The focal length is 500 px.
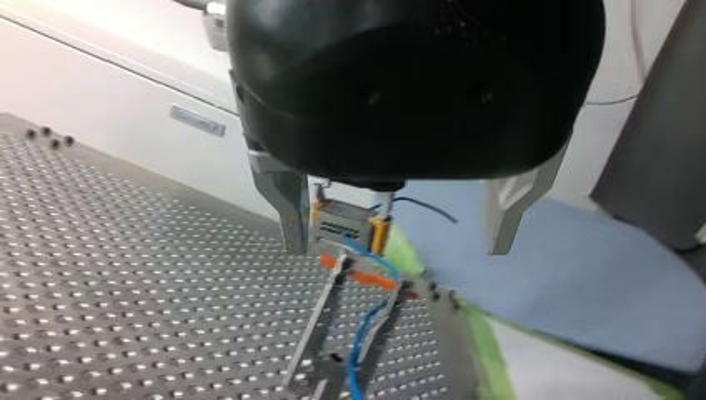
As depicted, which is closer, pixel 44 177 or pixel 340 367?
pixel 340 367

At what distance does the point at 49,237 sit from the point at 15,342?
14.4 centimetres

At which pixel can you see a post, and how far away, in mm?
[322, 329], 198 mm

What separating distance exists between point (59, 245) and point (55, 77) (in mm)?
796

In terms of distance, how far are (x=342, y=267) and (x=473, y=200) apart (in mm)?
819

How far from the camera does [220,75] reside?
41.78 inches

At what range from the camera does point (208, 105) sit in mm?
1077

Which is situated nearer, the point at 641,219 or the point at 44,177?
the point at 44,177

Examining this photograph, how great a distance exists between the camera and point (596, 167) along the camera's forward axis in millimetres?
1285

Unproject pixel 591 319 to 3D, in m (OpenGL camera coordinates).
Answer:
(0.350, -0.155, -0.762)

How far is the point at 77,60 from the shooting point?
1.044 metres

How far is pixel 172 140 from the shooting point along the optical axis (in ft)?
3.599

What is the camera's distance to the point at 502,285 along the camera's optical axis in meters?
0.780

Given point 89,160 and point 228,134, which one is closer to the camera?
point 89,160

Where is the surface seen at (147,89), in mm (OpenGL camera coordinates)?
(-443, 265, -1065)

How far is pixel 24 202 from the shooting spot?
46.2 centimetres

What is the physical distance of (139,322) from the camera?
371 mm

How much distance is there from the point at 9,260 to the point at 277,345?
8.27 inches
